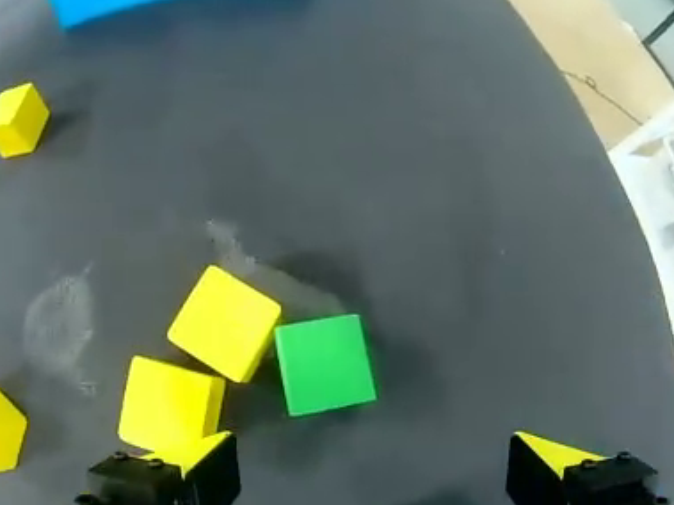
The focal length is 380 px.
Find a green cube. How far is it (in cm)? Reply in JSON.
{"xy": [324, 363], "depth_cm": 11.8}
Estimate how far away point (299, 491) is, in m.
0.132
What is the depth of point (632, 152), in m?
1.093
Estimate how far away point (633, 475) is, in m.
0.065
